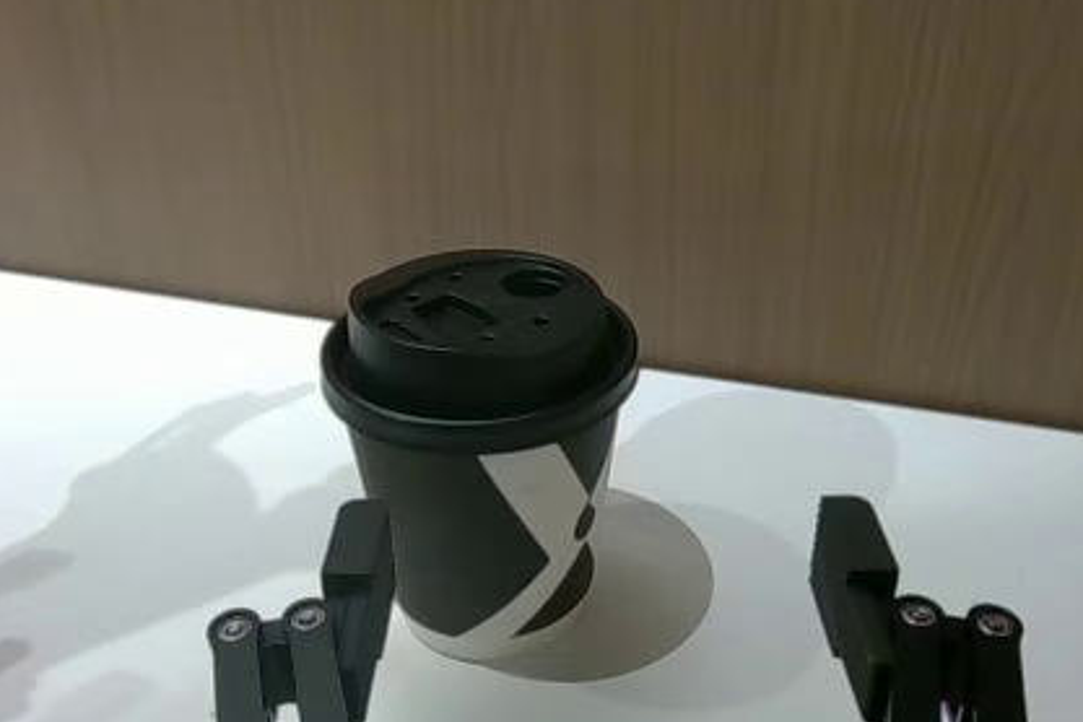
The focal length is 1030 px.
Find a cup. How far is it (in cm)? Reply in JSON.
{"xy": [476, 473], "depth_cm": 26.4}
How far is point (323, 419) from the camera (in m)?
0.428
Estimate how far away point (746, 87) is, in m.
0.392
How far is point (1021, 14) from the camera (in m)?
0.350
